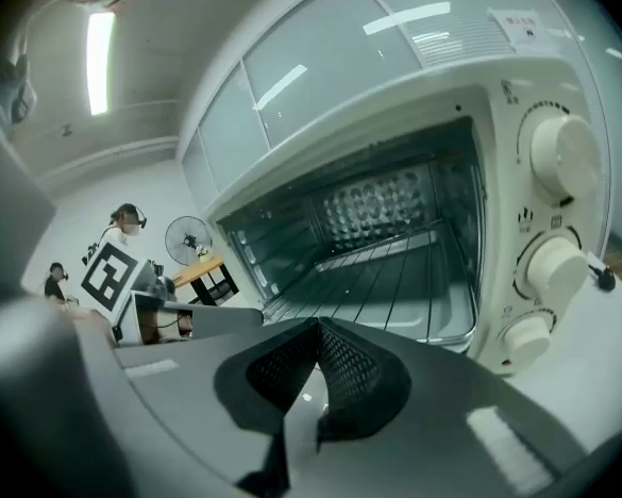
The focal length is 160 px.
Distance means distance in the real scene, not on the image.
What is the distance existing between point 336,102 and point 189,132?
2.19m

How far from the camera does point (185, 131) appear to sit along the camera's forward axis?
165.8 centimetres

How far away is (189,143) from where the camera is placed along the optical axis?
5.608 feet

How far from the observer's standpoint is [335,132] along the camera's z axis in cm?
8.0

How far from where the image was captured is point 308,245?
41.3cm

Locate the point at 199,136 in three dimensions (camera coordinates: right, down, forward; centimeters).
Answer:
(-141.4, -137.0, 151.6)

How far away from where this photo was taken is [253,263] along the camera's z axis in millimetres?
290

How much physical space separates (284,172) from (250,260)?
0.20m

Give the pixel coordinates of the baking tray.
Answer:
(436, 313)

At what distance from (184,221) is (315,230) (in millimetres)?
2796

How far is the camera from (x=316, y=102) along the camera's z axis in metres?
0.72

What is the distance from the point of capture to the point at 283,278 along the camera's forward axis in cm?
34.2

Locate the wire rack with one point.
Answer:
[399, 279]

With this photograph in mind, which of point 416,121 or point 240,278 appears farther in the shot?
point 240,278

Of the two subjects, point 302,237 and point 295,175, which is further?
point 302,237

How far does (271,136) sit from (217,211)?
1.11 m

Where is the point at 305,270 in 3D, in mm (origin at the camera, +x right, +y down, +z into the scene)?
(-13, 54, 395)

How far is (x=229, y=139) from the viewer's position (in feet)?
4.12

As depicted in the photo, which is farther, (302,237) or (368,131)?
(302,237)
